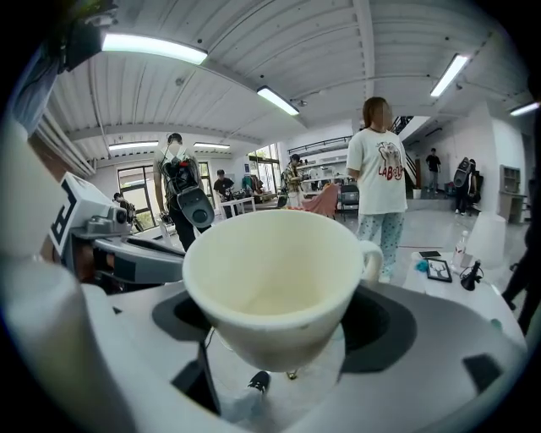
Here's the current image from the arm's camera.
depth reading for pixel 368,156 (metres): 0.73
nearest to cam (pixel 294,193|pixel 252,237): pixel 252,237
camera range gap pixel 286,136 over pixel 347,118 (metres): 1.20
